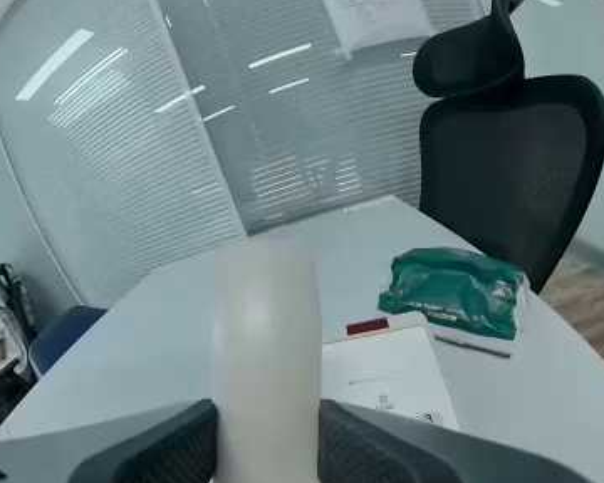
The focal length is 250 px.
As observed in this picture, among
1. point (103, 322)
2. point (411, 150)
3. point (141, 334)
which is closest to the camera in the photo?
point (141, 334)

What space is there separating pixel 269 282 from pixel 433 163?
0.67 meters

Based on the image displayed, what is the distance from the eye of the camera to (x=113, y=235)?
95.9 centimetres

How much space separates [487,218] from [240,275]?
532mm

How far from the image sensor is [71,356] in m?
0.45

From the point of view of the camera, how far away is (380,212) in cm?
74.8

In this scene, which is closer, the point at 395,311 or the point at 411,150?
the point at 395,311

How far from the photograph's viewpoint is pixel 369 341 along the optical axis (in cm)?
20.6

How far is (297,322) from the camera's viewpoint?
0.309 feet

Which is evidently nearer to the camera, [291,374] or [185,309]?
[291,374]

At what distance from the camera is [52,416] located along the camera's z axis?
255 millimetres

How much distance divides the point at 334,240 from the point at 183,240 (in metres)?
0.65

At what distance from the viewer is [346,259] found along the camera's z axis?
1.702ft

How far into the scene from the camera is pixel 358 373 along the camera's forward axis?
186 millimetres

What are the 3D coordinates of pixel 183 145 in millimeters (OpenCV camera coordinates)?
(-412, -358, 840)

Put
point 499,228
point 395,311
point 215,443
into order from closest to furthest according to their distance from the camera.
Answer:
point 215,443, point 395,311, point 499,228

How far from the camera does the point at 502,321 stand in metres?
0.21

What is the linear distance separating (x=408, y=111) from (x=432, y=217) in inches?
15.49

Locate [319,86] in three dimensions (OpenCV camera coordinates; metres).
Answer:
(0.065, -0.503, 0.783)

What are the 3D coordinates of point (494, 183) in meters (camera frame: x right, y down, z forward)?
(0.353, -0.115, 0.422)

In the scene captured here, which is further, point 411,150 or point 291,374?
point 411,150

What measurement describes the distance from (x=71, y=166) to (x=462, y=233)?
1.42m

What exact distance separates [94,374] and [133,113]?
0.89 meters
